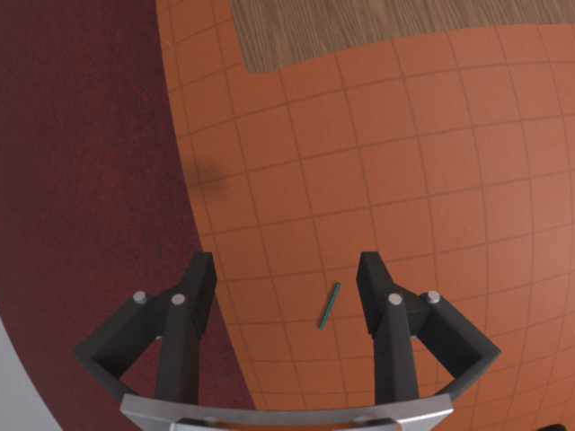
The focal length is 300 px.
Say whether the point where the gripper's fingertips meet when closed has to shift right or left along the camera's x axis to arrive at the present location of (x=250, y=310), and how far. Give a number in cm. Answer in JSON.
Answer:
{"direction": "left", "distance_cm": 3.3}

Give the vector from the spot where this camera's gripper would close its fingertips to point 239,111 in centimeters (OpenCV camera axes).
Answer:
(-3.8, -10.5, 10.3)

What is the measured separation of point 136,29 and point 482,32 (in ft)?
5.145

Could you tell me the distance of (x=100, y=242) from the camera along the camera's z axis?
147.4cm

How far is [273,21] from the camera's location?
0.205 meters

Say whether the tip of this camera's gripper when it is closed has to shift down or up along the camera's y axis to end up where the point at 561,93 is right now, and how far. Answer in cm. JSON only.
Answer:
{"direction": "up", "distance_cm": 11.9}

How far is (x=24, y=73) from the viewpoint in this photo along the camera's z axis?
4.826 feet

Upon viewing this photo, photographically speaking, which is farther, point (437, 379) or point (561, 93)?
point (437, 379)

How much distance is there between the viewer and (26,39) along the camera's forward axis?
1424 millimetres

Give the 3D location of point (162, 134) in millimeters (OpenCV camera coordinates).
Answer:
(-562, -365, 1230)

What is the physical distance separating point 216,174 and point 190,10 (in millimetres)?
159

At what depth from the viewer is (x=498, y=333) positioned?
205 mm

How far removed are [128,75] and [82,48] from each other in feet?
1.693

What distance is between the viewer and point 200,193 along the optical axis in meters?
0.250

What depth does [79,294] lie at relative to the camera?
5.402ft

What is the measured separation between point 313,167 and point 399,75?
0.095 metres

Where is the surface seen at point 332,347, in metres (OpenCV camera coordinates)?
(0.041, 0.118, 0.247)

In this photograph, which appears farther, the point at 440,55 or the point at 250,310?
the point at 250,310

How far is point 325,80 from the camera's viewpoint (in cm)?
20.6

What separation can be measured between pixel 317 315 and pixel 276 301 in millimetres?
38

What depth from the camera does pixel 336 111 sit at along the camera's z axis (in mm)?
209

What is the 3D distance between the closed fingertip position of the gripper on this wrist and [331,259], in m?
0.114

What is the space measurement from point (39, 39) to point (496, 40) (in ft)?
8.496

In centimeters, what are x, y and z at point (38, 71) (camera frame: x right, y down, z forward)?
(-175.8, -102.2, 141.9)
